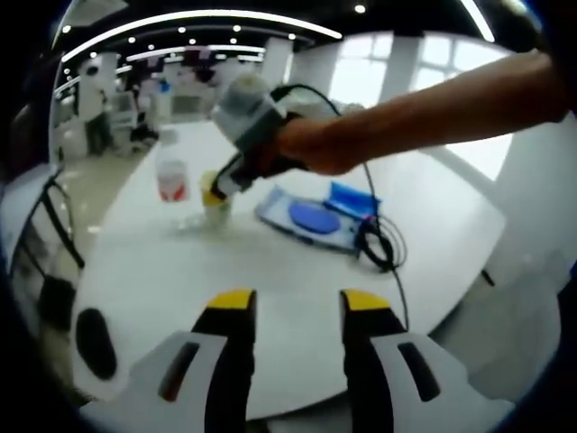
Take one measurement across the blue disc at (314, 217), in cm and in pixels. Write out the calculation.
Real size: about 10.8 cm
Edge pixels: (288, 211), (340, 224)
Size in the image = sqrt((340 - 288)^2 + (224 - 211)^2) = 54 px
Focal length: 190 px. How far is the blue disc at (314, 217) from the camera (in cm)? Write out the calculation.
Depth = focal length * real size / size in the image = 190 * 10.8 / 54 = 38.0 cm
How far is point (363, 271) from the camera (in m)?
0.30
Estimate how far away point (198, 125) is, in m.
0.84
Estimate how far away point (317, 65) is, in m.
4.15
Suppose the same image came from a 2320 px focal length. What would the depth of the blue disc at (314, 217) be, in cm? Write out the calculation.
Depth = focal length * real size / size in the image = 2320 * 10.8 / 54 = 464.0 cm
